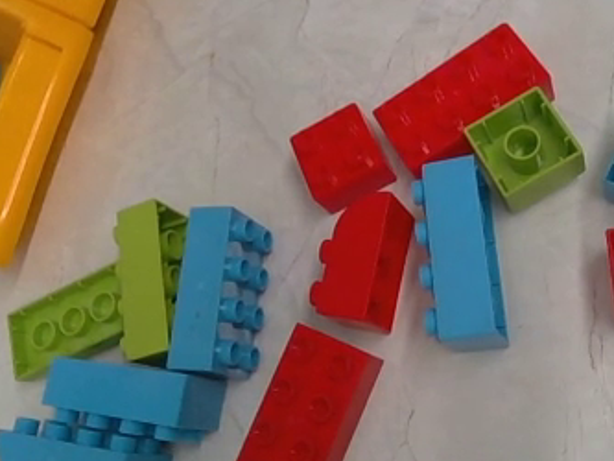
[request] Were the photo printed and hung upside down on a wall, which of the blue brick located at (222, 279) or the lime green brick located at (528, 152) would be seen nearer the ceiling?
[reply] the blue brick
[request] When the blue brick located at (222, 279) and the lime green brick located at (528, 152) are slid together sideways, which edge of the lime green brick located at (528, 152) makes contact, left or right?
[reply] left
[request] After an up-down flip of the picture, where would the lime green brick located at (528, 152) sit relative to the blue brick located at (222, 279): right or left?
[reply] right
